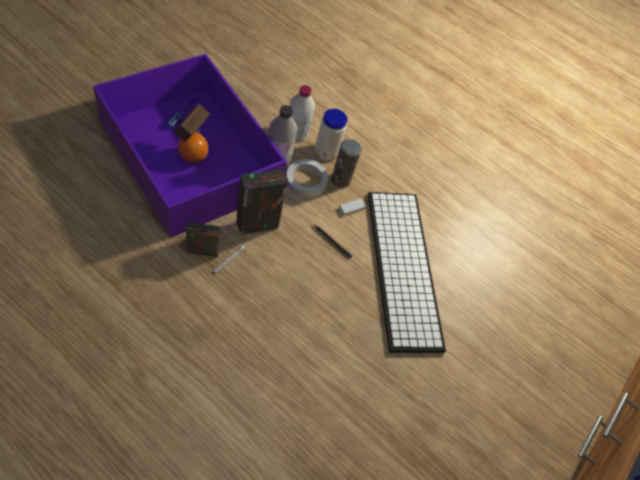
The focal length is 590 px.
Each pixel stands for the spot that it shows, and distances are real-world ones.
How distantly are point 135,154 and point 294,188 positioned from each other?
0.39 m

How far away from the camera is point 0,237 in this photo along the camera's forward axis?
129.1 cm

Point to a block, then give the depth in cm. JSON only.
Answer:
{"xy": [191, 123], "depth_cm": 139.2}

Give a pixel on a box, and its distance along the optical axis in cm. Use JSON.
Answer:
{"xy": [260, 201], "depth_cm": 130.5}

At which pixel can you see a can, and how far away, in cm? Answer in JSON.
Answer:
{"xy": [346, 163], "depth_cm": 144.4}

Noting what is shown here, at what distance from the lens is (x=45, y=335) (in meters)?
1.19

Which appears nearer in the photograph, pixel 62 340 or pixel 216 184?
pixel 62 340

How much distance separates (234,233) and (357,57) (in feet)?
2.48

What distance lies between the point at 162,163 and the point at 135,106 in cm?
19.0

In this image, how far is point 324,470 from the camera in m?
1.15

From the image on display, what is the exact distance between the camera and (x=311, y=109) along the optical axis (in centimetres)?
149.8

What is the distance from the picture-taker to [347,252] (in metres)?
1.41

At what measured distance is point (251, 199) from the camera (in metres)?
1.29

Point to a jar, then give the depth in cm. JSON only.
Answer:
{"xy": [330, 134], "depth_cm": 147.7}

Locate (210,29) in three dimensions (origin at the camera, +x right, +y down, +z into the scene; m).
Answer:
(-0.327, -0.629, 1.768)

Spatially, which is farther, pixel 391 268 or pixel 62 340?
pixel 391 268

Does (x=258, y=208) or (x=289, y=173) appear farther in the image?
(x=289, y=173)

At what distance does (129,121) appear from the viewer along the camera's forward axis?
1.52 m

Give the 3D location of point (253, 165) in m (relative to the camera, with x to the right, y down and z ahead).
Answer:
(-0.170, -0.191, 1.514)

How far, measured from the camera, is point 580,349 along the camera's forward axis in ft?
4.56

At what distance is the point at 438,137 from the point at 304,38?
52.3 centimetres
